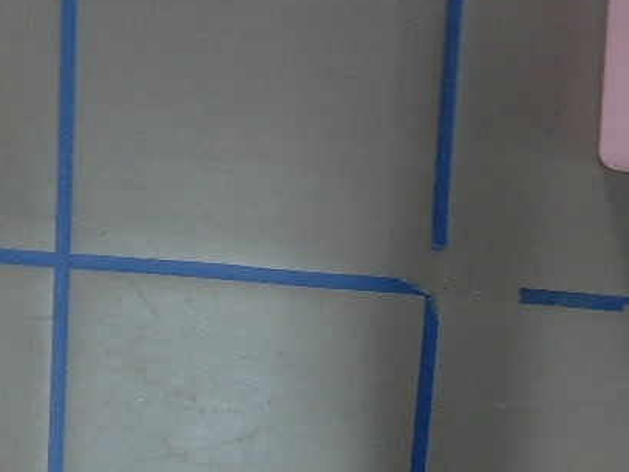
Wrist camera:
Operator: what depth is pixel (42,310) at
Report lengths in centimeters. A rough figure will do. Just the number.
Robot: 47
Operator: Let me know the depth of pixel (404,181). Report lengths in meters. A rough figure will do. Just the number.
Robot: 0.46
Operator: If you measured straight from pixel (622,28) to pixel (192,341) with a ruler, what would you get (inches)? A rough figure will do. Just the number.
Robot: 13
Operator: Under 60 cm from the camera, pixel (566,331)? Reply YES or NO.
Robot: YES.
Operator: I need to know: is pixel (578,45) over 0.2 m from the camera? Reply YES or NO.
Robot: YES.
